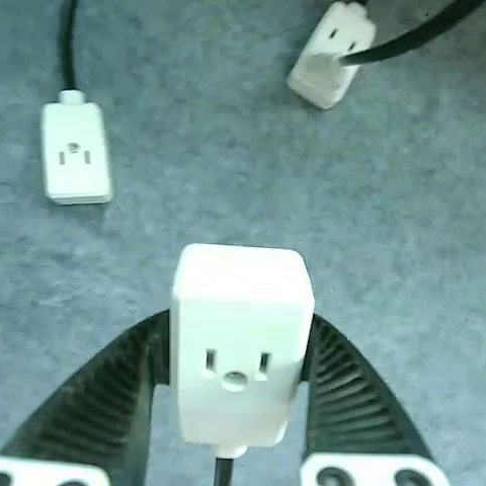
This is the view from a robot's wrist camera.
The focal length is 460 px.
1. What would you say the width of the outlet socket located at (240,294) is?
3.2 cm
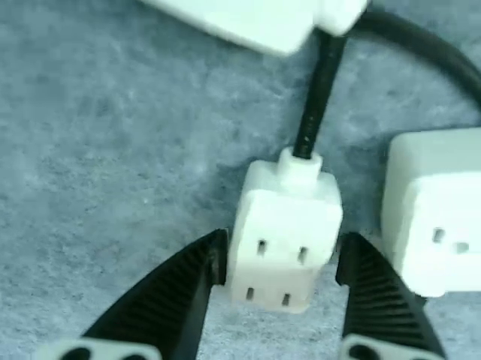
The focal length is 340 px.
2. What would you say the width of the small white outlet socket located at (284,218) is?
3.4 cm
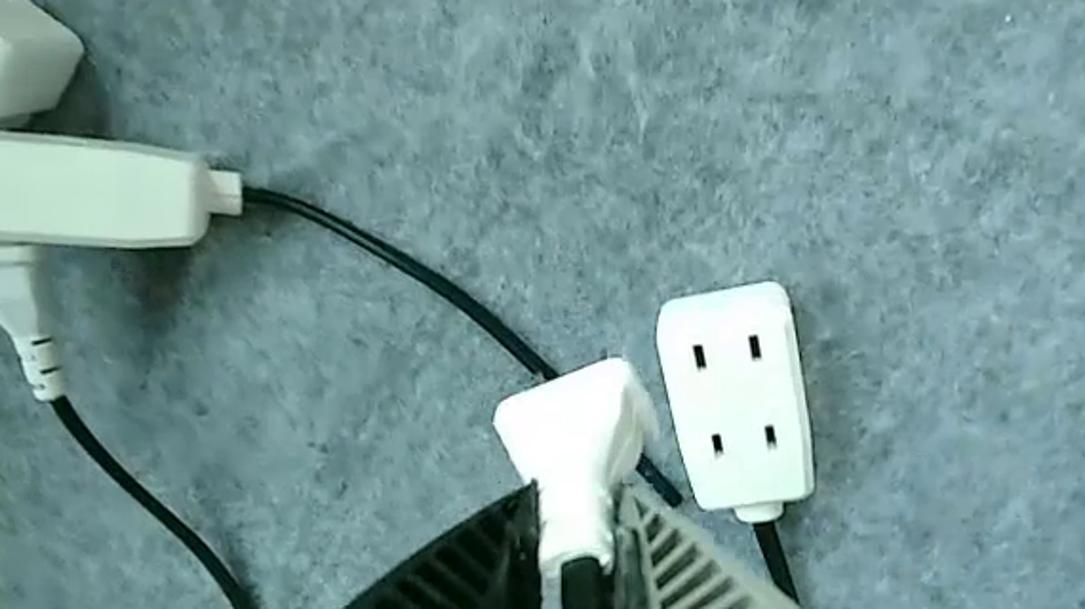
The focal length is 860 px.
3. What would you say the width of the white outlet block located at (735,400) is?
3.0 cm
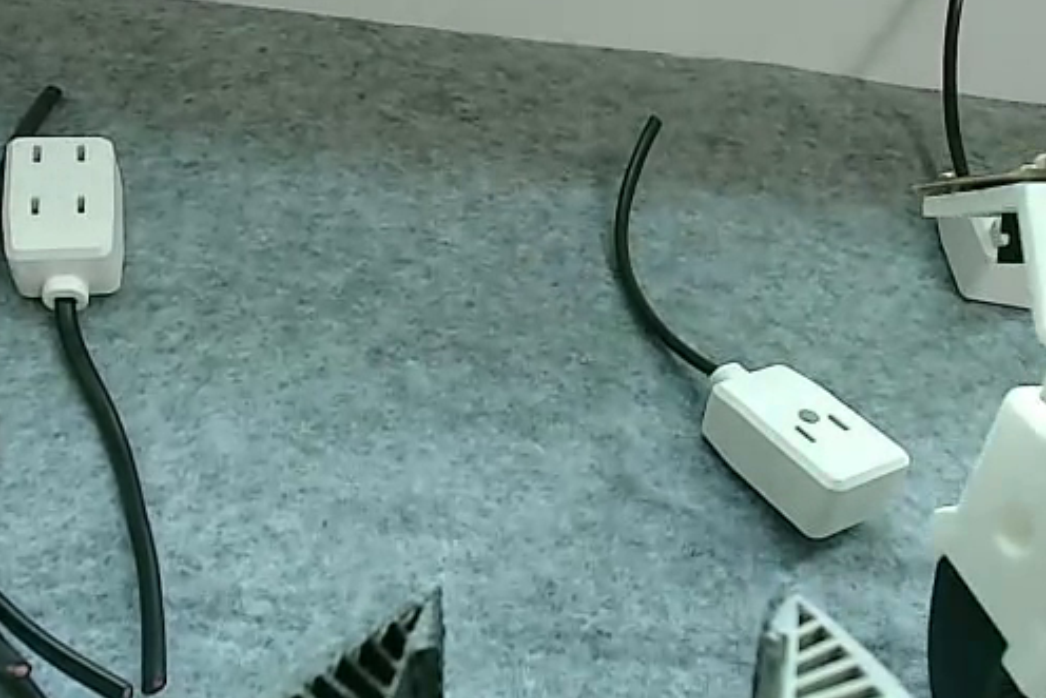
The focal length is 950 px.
4. What would you say the width of the single outlet socket located at (804,450) is?
3.3 cm
